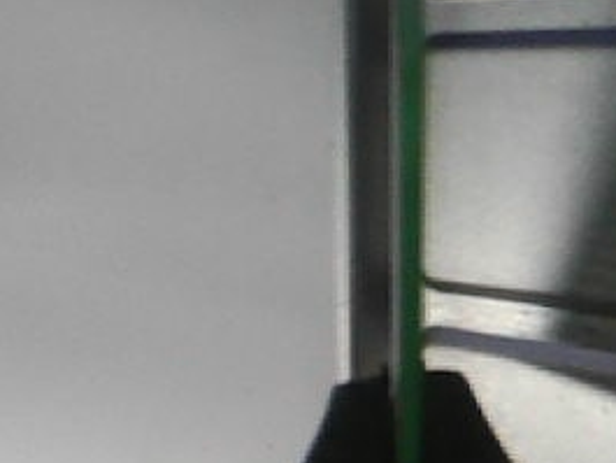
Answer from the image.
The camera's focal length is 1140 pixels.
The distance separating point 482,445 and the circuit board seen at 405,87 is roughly 3.3in.
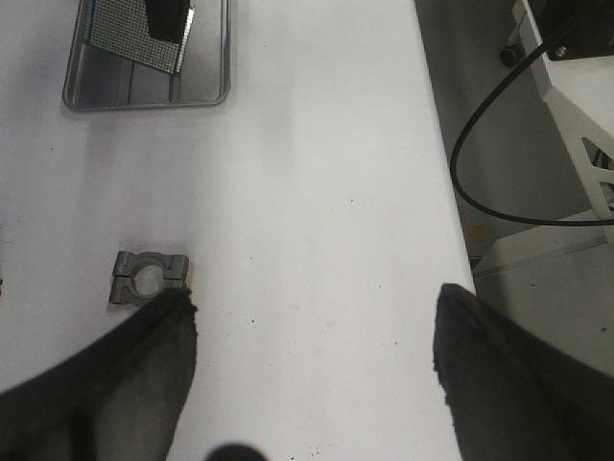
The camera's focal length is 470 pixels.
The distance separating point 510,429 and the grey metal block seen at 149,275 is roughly 12.3in.
